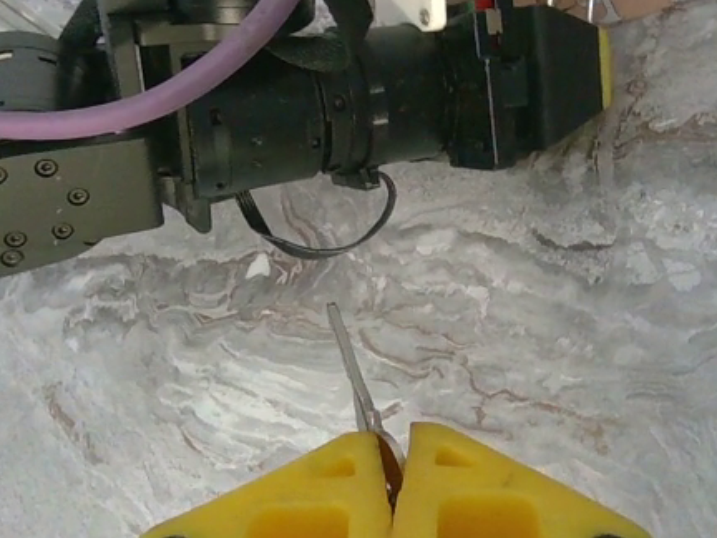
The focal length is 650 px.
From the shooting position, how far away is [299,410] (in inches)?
13.71

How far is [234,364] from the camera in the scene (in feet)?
1.299

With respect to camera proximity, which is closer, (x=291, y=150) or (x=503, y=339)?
(x=291, y=150)

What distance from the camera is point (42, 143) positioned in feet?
0.624

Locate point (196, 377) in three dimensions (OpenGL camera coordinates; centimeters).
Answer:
(-10.0, -6.7, -41.3)

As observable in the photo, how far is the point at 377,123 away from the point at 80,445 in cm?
34.2

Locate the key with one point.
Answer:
[354, 379]

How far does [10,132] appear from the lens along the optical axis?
6.91 inches

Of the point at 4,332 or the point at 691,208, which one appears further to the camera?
the point at 4,332

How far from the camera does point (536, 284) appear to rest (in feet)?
0.958

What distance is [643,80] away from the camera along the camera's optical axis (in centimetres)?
30.0

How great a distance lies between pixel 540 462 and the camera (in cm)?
25.9

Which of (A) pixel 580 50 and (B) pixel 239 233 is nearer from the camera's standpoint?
(A) pixel 580 50

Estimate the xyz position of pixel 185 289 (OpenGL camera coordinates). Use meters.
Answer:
(-0.121, -0.014, -0.463)

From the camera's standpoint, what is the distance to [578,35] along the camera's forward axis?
0.868ft

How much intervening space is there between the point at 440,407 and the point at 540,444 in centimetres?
5.1

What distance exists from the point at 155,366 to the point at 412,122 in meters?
0.280

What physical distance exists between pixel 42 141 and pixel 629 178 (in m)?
0.234
